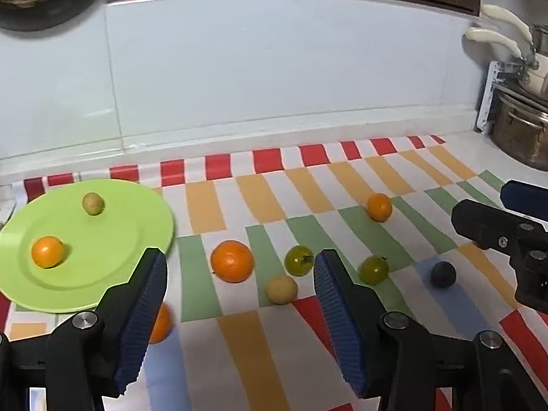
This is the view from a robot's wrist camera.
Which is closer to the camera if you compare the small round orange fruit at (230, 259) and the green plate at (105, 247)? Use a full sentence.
Looking at the small round orange fruit at (230, 259) and the green plate at (105, 247), the camera sits closer to the small round orange fruit.
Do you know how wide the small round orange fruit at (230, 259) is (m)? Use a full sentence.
The real-world width of the small round orange fruit at (230, 259) is close to 0.038 metres.
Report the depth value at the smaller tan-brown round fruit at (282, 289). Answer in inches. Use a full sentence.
The camera sees the smaller tan-brown round fruit at (282, 289) at a depth of 10.9 inches.
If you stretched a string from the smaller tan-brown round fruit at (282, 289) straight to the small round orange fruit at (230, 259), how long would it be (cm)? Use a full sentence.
A straight line from the smaller tan-brown round fruit at (282, 289) to the small round orange fruit at (230, 259) would be 5.3 centimetres long.
